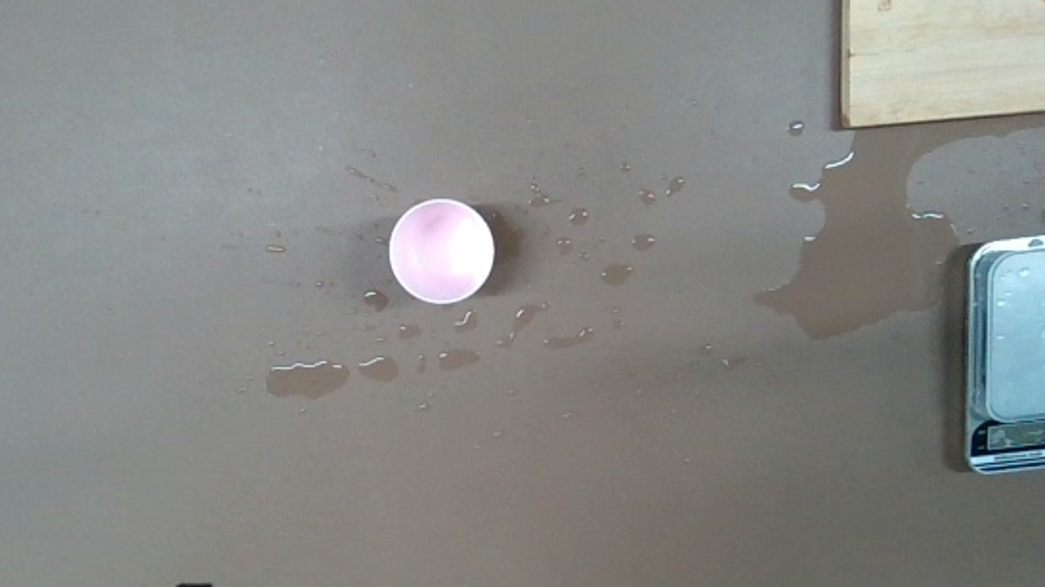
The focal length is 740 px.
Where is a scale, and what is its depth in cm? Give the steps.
Pixel: (1024, 339)
Edge pixels: (1025, 238), (1025, 469)
Size in pixels = 469 - 238 = 231 px
Real size ≈ 20.2 cm
Depth = focal length · real size / size in pixels = 740 · 20.2 / 231 = 64.7 cm
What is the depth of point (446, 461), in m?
0.667
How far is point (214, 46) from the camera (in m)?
0.592
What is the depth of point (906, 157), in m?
0.605
